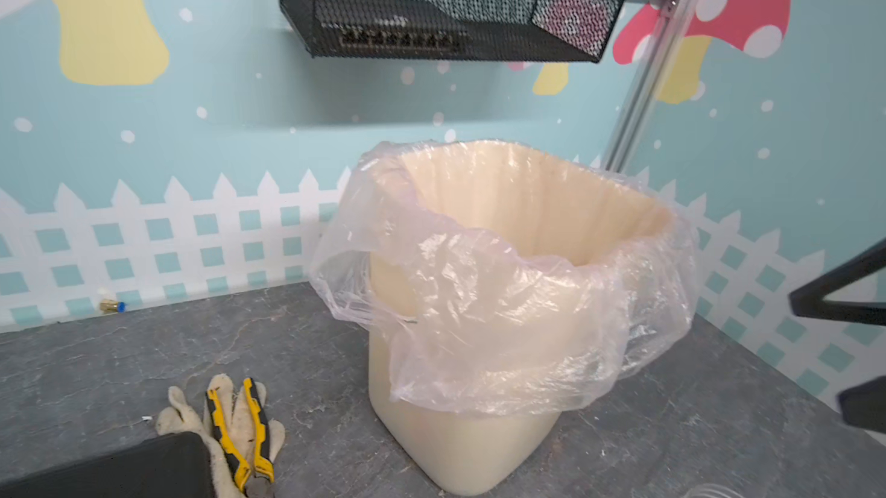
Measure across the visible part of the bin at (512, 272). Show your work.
True span ≈ 24.6 cm
Edges: (393, 144), (595, 398)
Apparent span = √((595 - 393)² + (398 - 144)²) = 325 px
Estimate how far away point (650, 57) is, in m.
0.74
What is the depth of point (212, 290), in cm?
64.3
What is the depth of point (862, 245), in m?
0.54
